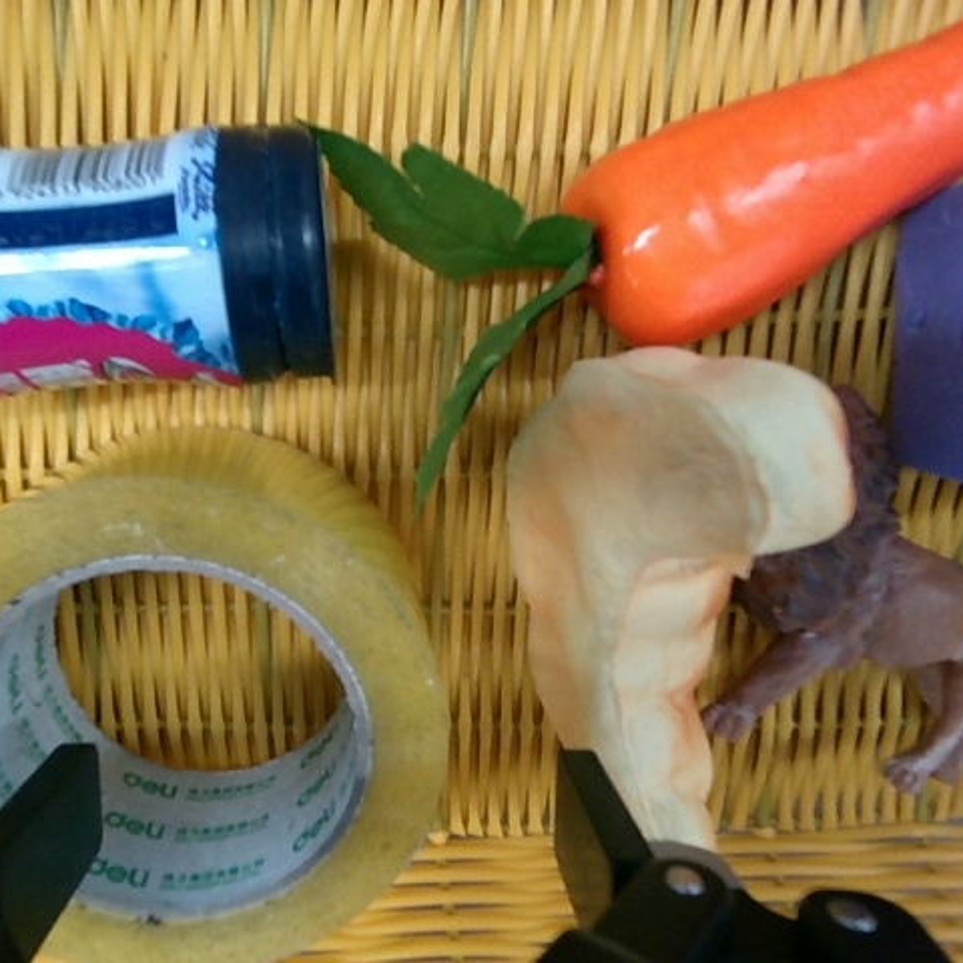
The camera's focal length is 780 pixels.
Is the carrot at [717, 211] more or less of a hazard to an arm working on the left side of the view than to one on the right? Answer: less
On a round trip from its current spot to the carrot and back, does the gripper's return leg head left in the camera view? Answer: yes
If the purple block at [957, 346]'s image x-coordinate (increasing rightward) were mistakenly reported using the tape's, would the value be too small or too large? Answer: too small
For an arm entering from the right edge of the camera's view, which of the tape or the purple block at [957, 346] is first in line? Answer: the purple block
